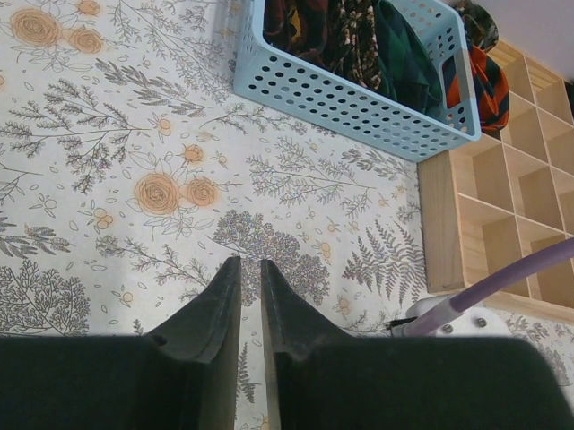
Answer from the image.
**Question:** From where this photo was taken, how far away is the surface at (212, 164)? A rough figure will do.
**Answer:** 368 mm

**Question:** Find the depth of the surface at (277, 184). A rough figure will do.
**Answer:** 400 mm

**Question:** How far does the camera sit from the surface at (382, 326)? A rough figure will do.
**Answer:** 412 mm

